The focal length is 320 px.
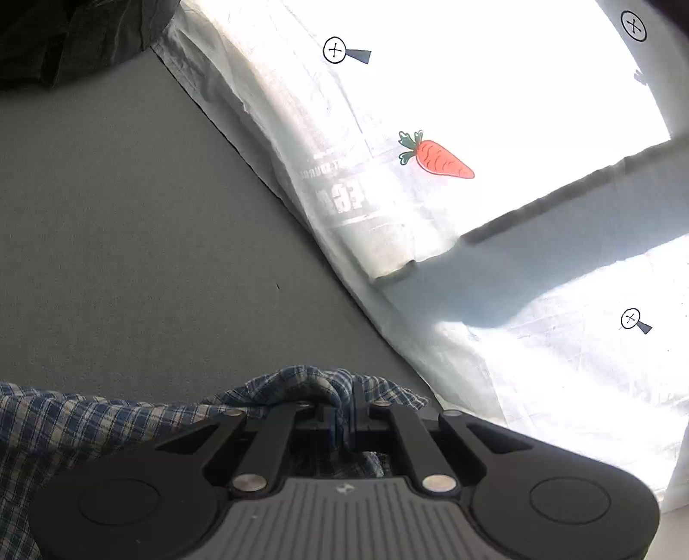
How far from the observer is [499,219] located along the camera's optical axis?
25.1cm

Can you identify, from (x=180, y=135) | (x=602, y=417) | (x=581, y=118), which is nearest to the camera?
(x=581, y=118)

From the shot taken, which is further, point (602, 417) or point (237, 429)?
point (602, 417)

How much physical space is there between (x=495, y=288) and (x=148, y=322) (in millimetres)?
294

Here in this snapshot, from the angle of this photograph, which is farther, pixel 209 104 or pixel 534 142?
pixel 209 104

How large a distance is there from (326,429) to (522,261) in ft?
0.827

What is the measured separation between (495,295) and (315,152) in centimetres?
22.7

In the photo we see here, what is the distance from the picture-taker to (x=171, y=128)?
22.6 centimetres

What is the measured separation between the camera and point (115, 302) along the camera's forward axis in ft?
0.524

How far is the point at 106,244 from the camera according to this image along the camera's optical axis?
0.163 metres

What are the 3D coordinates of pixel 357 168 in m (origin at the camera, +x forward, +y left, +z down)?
(0.281, -0.014, -0.135)

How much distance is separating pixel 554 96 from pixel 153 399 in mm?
354

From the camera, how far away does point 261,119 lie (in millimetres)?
278

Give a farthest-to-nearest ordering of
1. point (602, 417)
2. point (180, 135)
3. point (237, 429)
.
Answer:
point (602, 417) → point (180, 135) → point (237, 429)

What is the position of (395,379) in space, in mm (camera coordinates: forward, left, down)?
(337, -55, 71)

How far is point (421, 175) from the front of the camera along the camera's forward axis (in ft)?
0.852

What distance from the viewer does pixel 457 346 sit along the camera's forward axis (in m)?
0.356

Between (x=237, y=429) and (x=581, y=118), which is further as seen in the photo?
(x=581, y=118)

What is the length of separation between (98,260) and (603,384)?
0.510 meters

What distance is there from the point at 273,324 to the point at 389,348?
150mm

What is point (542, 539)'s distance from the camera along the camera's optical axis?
0.038 m

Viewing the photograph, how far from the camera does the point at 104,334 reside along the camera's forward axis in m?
0.149

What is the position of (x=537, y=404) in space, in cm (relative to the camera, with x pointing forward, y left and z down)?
(36.4, -26.1, 12.3)
